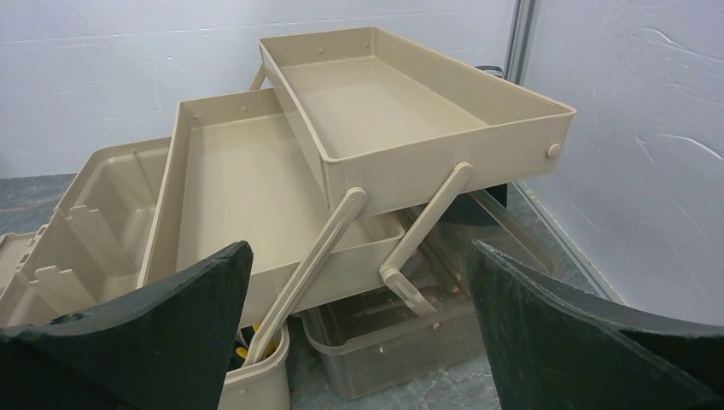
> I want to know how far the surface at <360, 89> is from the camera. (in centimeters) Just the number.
42.2
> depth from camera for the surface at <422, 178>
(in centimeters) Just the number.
21.8
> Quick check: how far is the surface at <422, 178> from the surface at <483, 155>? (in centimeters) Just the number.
4.2
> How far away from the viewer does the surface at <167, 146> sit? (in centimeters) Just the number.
54.4
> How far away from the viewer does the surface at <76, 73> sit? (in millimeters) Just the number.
607
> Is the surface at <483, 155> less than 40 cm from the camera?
Yes
